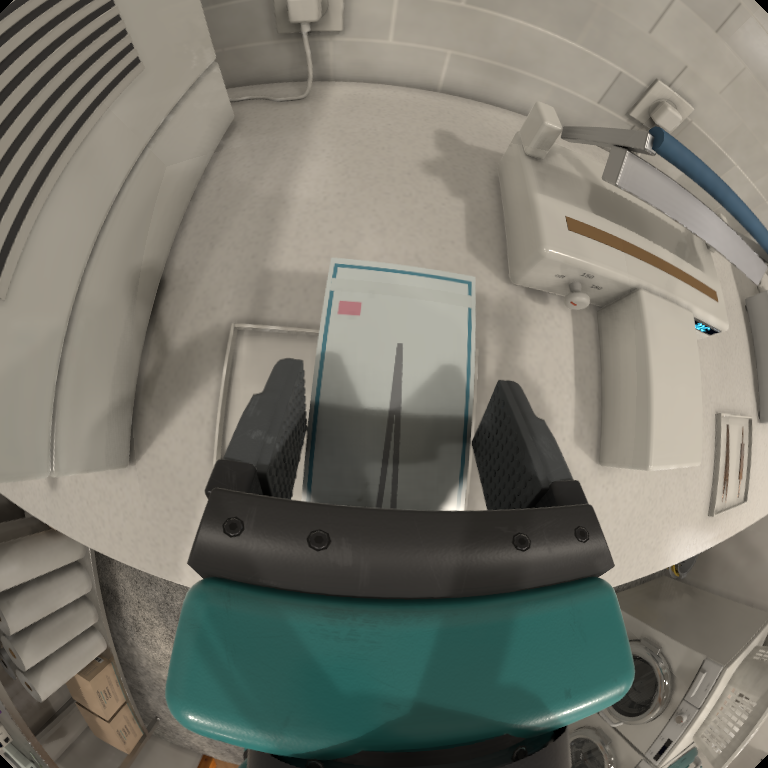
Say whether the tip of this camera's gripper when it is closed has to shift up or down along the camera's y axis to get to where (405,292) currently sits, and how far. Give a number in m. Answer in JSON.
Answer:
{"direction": "up", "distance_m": 0.053}

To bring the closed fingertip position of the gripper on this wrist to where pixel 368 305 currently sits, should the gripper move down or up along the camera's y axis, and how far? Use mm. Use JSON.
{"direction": "up", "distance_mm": 46}

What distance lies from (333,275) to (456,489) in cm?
11.8

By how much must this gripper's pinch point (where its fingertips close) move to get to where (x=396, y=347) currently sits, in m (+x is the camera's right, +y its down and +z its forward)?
(0.000, -0.026, 0.014)

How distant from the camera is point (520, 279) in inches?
9.99

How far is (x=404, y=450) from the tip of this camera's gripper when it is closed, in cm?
2.1

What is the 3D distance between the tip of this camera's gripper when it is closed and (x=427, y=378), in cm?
2.2

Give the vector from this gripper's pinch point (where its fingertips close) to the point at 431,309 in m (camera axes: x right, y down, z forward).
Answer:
(0.018, -0.045, 0.020)

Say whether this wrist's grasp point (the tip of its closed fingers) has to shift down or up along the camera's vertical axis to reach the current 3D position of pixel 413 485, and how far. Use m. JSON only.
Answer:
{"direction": "down", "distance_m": 0.036}

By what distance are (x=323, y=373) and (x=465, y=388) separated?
2.60 inches

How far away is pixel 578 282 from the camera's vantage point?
0.24 m

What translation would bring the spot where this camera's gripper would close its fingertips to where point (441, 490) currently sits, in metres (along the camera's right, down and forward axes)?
(0.021, 0.039, 0.008)

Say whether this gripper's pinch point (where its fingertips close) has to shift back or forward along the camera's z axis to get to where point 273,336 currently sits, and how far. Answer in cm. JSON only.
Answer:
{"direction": "forward", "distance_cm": 11.5}

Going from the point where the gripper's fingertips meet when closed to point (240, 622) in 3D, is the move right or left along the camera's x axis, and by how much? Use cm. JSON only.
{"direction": "left", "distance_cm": 3.0}

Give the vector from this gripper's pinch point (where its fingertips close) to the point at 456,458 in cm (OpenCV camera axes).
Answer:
(2.8, 2.5, 1.1)

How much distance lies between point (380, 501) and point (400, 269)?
0.11 m

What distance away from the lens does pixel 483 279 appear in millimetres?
272

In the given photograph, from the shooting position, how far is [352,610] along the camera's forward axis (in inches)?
1.84

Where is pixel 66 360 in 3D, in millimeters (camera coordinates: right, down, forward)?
(-209, -15, 138)

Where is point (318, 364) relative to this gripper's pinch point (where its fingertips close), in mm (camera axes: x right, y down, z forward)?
(-35, -18, 13)
